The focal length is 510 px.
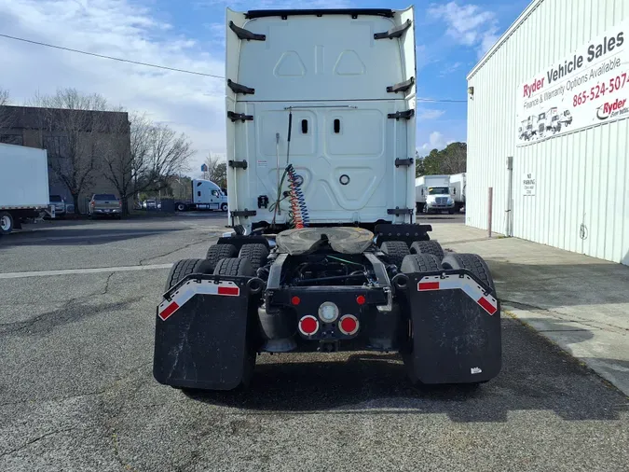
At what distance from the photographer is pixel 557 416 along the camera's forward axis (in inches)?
143

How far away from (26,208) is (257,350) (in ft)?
75.2

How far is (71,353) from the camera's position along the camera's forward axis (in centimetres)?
527

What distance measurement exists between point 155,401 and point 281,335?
1136mm

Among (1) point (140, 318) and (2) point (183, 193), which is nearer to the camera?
(1) point (140, 318)

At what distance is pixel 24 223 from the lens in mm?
27531

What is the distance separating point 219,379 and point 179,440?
56 centimetres

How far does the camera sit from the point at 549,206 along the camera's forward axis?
13.0m

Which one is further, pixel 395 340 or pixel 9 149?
pixel 9 149

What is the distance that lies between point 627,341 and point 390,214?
2.95 meters

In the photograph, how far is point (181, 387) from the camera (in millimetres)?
3906

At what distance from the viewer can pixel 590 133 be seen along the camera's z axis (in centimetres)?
1091

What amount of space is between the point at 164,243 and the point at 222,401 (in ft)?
44.3

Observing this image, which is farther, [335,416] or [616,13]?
[616,13]

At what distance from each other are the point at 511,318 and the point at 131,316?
4951 millimetres

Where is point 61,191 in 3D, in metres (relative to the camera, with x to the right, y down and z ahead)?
(-23.34, -4.08, 47.03)

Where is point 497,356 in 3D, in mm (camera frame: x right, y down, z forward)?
(1369, 905, 3830)

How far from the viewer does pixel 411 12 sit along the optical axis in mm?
6223

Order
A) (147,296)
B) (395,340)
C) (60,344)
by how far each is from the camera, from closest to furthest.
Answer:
1. (395,340)
2. (60,344)
3. (147,296)

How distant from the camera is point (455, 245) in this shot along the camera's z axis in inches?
567

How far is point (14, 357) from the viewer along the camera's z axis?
5.13 m

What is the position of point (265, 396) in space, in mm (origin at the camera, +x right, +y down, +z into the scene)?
(-395, 1285, 4082)

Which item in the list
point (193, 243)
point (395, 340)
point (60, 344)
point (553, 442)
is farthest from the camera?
point (193, 243)
